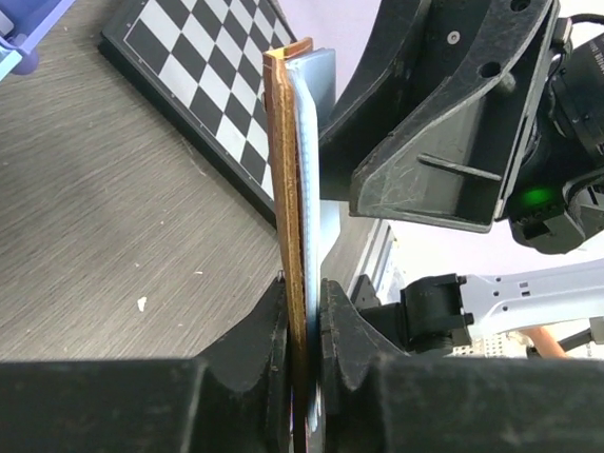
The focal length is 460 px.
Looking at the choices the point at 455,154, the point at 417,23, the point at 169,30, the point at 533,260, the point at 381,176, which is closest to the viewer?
the point at 381,176

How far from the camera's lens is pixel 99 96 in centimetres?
33.5

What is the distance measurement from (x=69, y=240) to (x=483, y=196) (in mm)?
240

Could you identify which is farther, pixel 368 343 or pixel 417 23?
pixel 417 23

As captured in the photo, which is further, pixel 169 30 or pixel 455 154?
pixel 169 30

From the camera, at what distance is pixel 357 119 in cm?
18.3

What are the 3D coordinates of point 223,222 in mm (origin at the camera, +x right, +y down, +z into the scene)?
(-72, -3, 422)

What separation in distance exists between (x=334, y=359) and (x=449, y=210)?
0.426 ft

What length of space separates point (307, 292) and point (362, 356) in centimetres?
2.3

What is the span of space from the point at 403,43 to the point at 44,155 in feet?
0.73

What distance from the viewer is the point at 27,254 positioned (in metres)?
0.26

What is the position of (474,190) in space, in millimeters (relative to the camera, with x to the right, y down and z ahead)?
(73, -15, 191)

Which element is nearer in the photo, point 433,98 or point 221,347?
point 221,347

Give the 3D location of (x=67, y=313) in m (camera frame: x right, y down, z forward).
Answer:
(-0.137, 0.051, 0.268)

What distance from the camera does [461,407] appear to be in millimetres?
31

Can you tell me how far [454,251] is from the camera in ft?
2.75

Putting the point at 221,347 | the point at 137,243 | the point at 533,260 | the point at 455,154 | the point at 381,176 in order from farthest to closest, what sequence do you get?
the point at 533,260
the point at 137,243
the point at 455,154
the point at 381,176
the point at 221,347

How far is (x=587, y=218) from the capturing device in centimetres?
29.5

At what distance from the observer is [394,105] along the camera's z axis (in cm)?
20.0

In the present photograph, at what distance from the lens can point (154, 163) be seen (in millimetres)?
364

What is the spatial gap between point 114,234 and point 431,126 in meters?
0.23

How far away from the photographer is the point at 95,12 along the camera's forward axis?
35.5cm

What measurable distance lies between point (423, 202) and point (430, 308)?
0.37 meters
